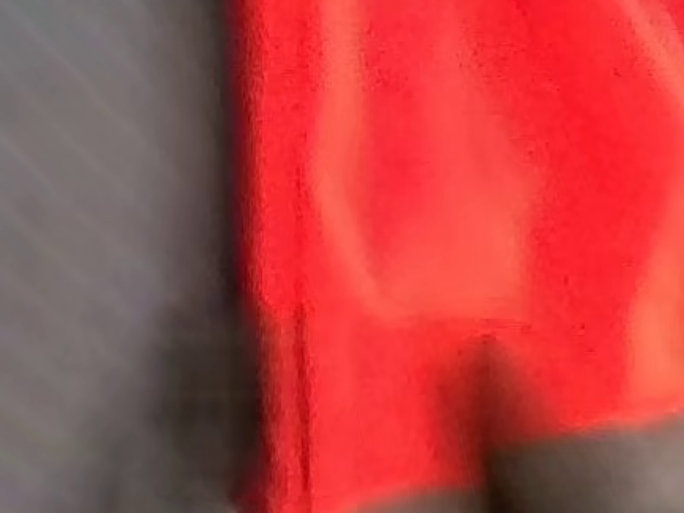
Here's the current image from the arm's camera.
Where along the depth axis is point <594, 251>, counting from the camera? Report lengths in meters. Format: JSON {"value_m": 0.18}
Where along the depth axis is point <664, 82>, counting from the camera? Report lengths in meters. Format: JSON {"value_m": 0.18}
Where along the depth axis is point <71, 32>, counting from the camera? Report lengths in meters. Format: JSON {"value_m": 0.14}
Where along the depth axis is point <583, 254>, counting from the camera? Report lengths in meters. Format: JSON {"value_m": 0.18}
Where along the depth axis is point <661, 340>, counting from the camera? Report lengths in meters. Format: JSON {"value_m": 0.18}
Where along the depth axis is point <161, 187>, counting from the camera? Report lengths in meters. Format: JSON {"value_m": 0.15}
